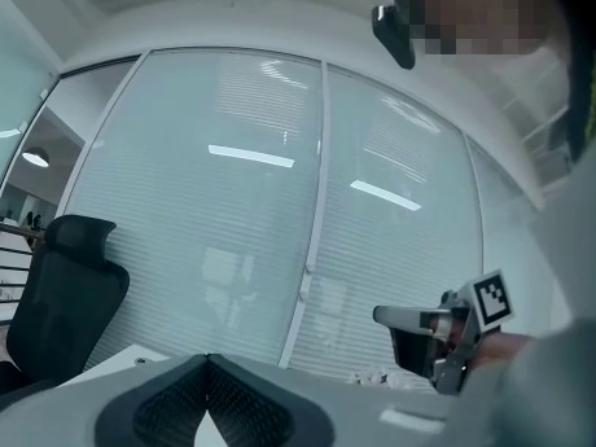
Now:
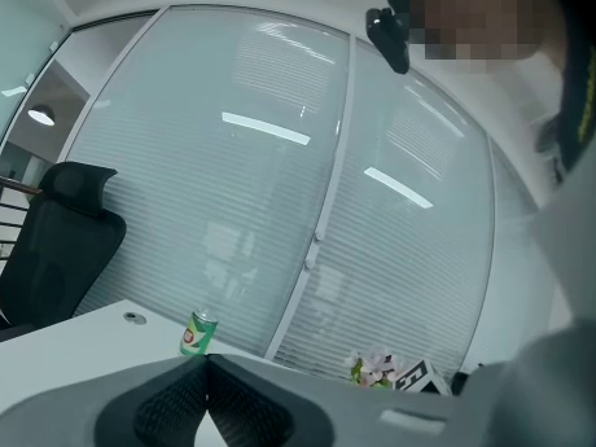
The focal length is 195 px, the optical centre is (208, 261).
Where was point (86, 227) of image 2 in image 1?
[92, 272]
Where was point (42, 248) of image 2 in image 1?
[52, 294]
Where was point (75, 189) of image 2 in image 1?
[78, 242]
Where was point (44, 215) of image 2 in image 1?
[48, 267]
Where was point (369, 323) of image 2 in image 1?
[372, 329]
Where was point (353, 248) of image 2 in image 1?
[346, 261]
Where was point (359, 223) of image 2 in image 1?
[350, 236]
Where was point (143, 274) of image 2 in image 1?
[150, 309]
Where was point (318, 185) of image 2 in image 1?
[306, 207]
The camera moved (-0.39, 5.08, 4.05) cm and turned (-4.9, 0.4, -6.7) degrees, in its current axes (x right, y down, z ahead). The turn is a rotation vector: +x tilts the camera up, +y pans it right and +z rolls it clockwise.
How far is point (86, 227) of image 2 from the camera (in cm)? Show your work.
In image 1: (92, 272)
Lens distortion: too large to triangulate
Depth ≈ 57.8 cm
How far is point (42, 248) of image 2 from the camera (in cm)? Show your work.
In image 1: (52, 294)
Lens distortion: too large to triangulate
Depth ≈ 57.3 cm
